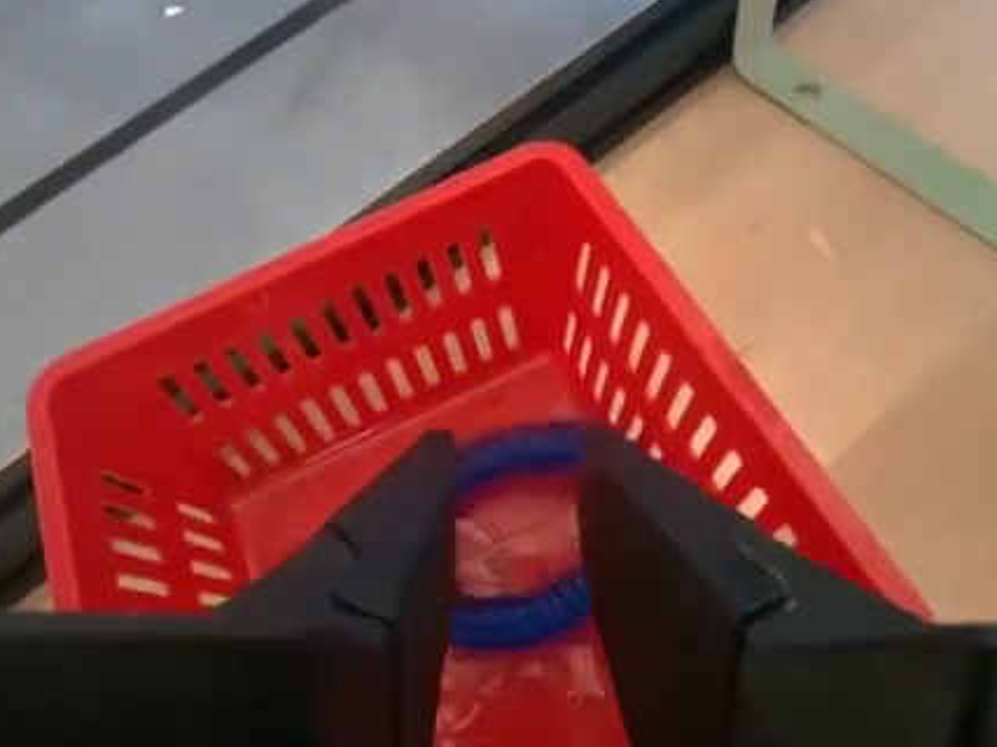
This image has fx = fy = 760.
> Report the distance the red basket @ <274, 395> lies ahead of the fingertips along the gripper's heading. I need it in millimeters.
49 millimetres
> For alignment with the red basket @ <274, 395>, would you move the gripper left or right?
left
